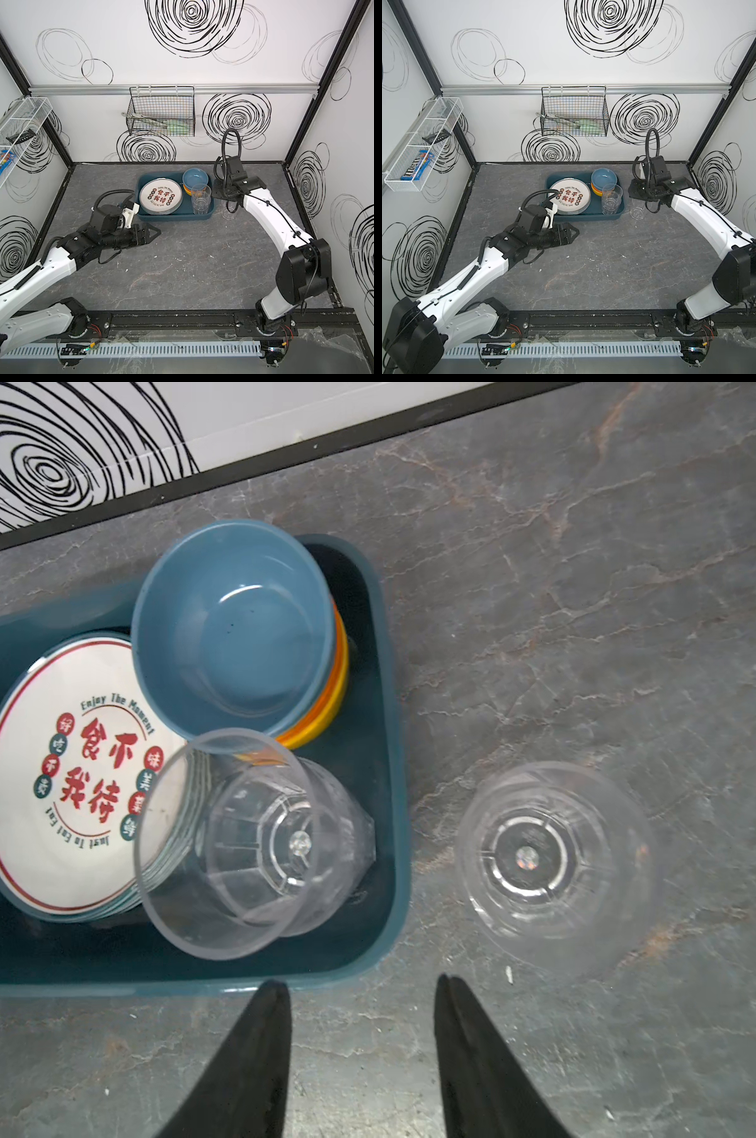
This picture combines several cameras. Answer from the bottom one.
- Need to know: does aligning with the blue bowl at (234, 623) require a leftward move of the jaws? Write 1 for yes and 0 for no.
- 1
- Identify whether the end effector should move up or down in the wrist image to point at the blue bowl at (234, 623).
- Up.
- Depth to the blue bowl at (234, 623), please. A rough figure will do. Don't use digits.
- Eleven inches.
